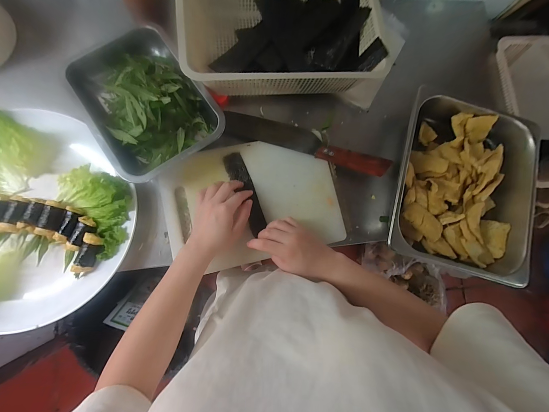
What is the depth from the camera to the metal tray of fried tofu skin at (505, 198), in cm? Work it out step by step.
Edges: (488, 108), (455, 268)
Real size parallel to the image plane ~ 31.7 cm
Size in pixels = sqrt((488 - 455)**2 + (268 - 108)**2) = 163 px
Focal length ~ 250 px
Depth = focal length * real size / size in pixels = 250 * 31.7 / 163 = 48.6 cm
